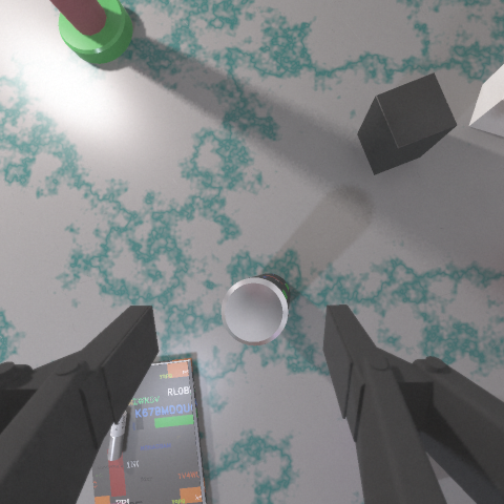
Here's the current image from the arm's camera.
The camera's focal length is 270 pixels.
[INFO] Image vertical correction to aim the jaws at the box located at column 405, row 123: Up.
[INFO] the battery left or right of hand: Left.
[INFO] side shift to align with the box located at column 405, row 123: Right: 14.6 cm.
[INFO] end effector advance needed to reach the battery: 14.6 cm.
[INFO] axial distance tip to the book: 15.1 cm.
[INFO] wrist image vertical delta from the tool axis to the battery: Down: 24.4 cm.
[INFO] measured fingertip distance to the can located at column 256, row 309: 10.5 cm.
